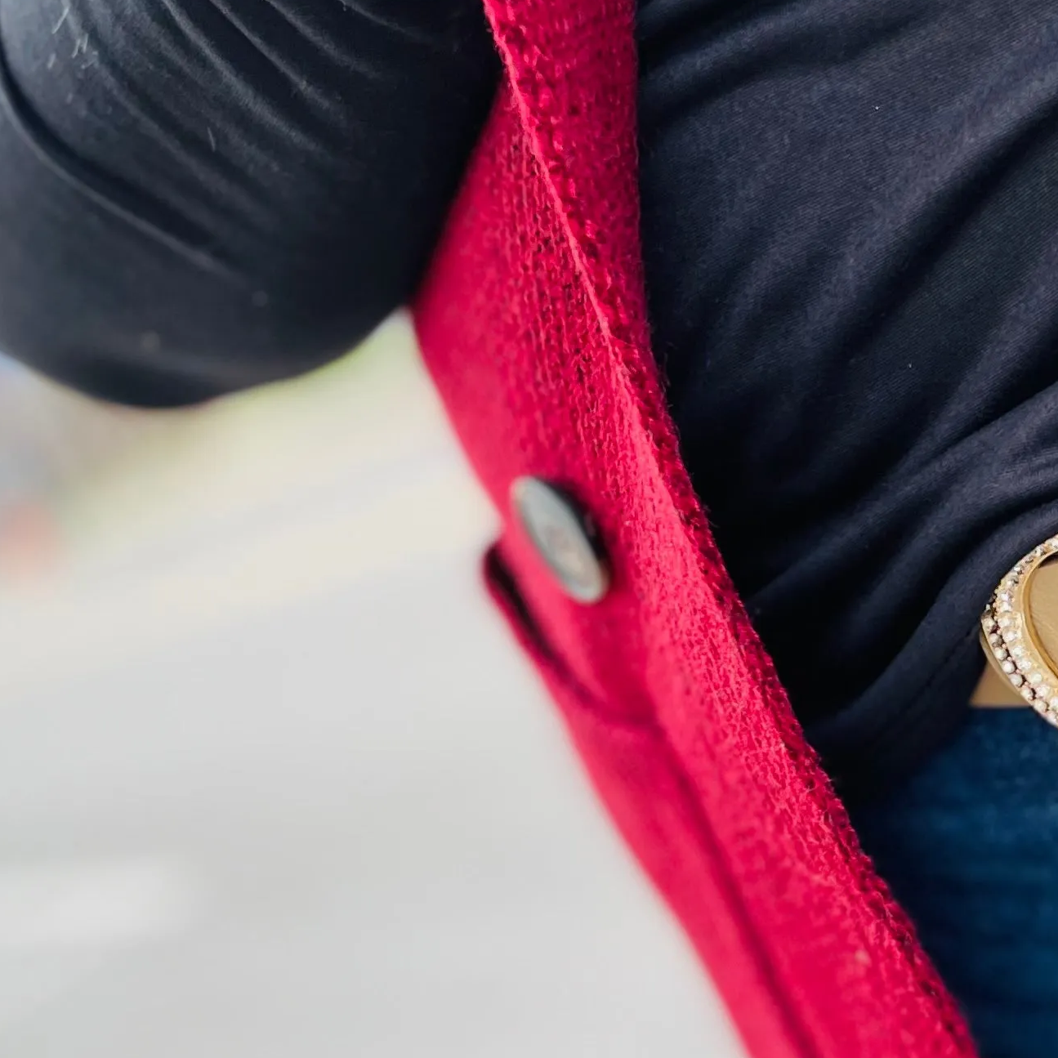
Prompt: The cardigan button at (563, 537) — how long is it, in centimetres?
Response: That's around 2.9 centimetres.

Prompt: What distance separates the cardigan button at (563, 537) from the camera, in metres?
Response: I'd estimate 0.388 metres.

